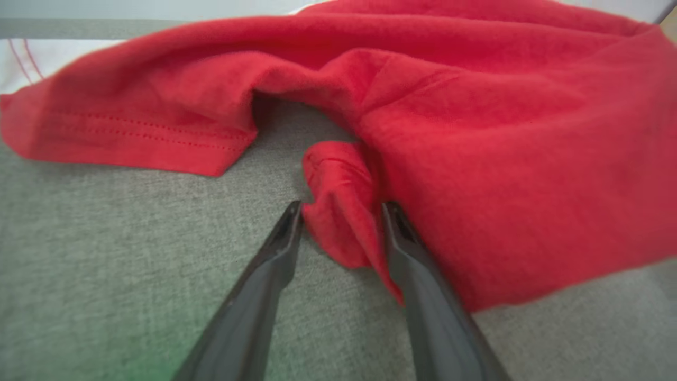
depth of the spot at 82,181 -> 9.1 cm
camera to the spot at 475,37 distance pls -> 11.4 cm
What's the distance from my viewpoint to the spot at 331,304? -> 9.1 cm
Estimate the camera's range to the spot at 156,154. -> 9.8 cm
For this image, determine the depth of the spot at 309,273. -> 9.5 cm
